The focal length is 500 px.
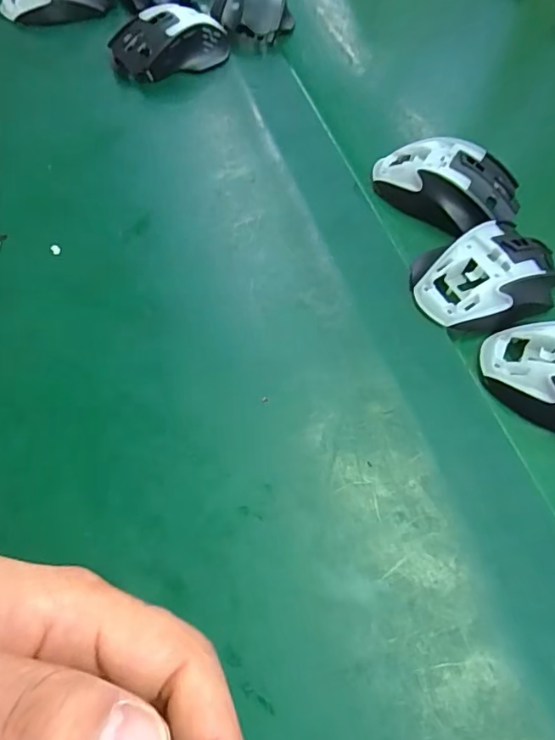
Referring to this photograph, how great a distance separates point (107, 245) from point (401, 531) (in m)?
0.278

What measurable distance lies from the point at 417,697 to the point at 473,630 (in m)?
0.042

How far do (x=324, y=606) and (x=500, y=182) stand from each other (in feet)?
1.090

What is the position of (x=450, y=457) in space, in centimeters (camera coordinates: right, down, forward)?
(10.2, 5.2, 29.6)

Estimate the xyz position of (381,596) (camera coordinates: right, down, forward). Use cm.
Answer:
(5.3, 11.4, 25.5)

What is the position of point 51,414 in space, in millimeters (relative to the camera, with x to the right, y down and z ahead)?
(-133, 26, 295)

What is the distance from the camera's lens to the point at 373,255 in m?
0.371

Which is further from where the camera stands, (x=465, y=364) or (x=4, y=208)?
(x=4, y=208)

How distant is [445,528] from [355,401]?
88 mm

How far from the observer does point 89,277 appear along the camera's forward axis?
35.5 centimetres

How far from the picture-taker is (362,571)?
26.1cm

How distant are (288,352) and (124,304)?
0.384ft

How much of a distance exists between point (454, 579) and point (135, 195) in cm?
34.3

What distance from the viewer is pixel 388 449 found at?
0.296m

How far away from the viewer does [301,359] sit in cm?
32.4

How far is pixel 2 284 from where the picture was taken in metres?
0.349

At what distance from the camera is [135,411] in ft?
0.991

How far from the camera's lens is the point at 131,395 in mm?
308

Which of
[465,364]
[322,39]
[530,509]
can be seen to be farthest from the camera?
[322,39]

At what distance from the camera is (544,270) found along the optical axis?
333 millimetres

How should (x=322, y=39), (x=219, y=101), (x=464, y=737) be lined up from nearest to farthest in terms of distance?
(x=464, y=737)
(x=219, y=101)
(x=322, y=39)

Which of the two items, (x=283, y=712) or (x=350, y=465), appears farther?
(x=350, y=465)

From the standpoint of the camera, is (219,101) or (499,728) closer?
(499,728)
